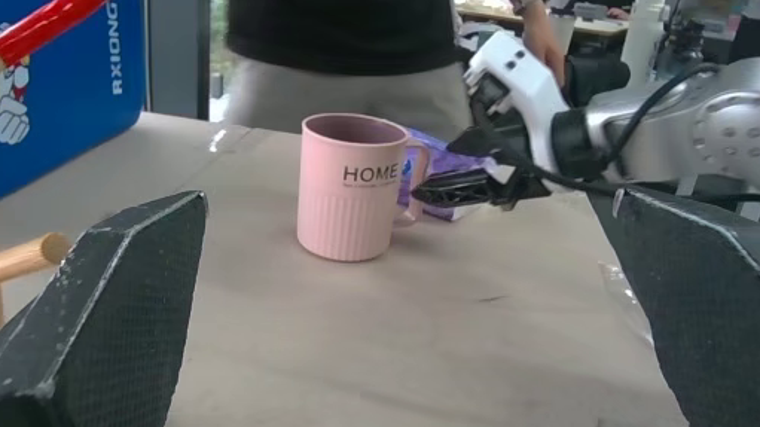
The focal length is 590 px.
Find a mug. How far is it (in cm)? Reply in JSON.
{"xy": [350, 188], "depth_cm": 40.4}
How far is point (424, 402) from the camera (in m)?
0.304
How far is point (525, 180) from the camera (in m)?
0.412
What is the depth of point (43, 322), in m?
0.062
